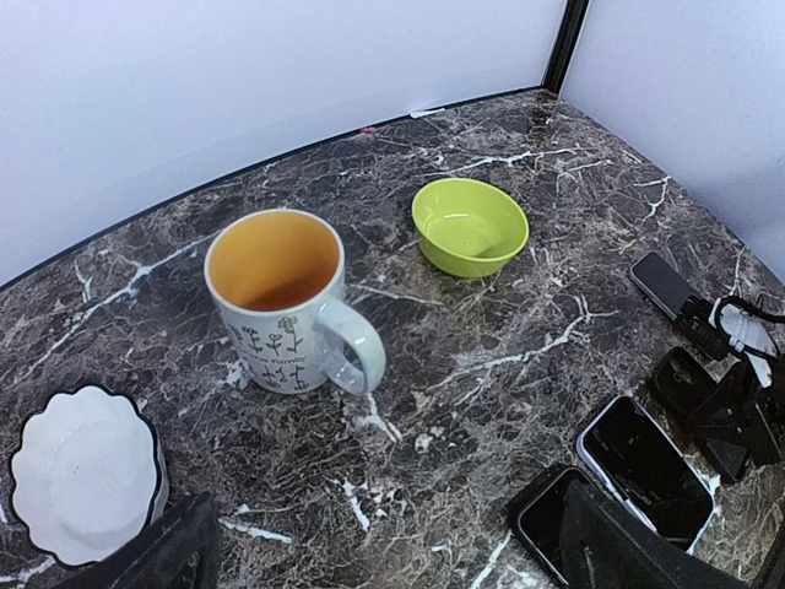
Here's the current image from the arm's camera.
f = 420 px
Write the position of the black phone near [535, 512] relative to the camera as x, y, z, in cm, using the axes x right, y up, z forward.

(11.2, -15.8, 26.7)

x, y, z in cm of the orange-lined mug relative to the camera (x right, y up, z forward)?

(-8.0, 2.2, 30.2)

